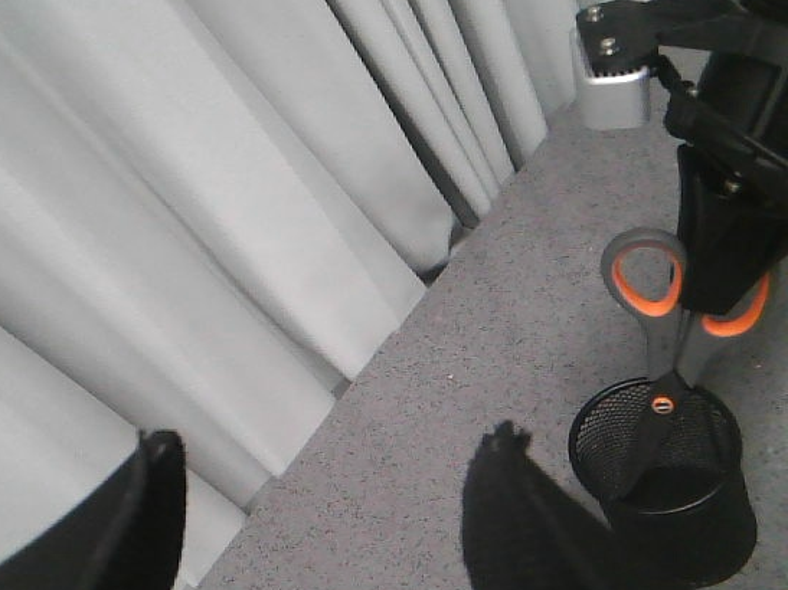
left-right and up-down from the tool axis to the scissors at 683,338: 182 millimetres to the right, 82 millimetres down
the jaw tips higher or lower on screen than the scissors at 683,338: lower
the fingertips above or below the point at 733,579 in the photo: above
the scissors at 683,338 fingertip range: 302 millimetres
